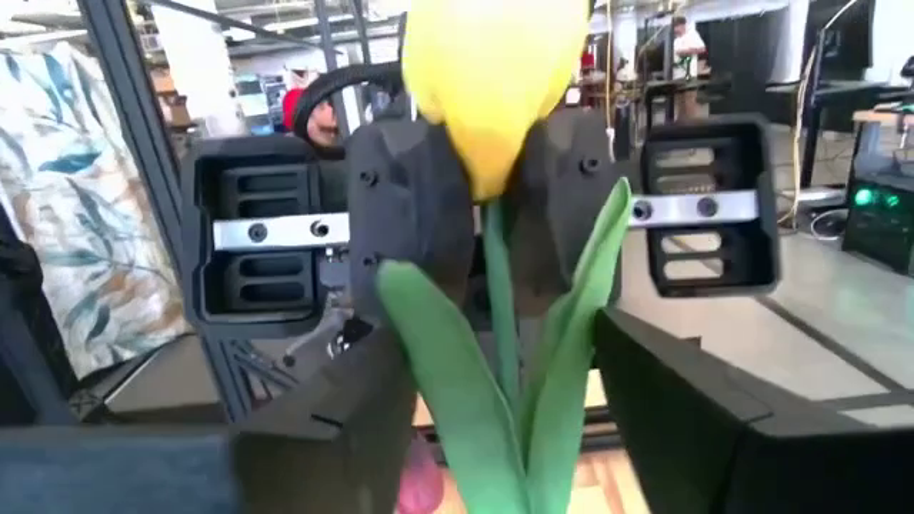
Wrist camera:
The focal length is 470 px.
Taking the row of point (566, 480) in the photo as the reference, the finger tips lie above it.
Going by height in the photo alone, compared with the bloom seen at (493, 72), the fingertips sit lower.
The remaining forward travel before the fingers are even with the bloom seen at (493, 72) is 0.008 m.
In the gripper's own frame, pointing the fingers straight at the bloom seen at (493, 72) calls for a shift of 0.003 m to the left and 0.058 m up.
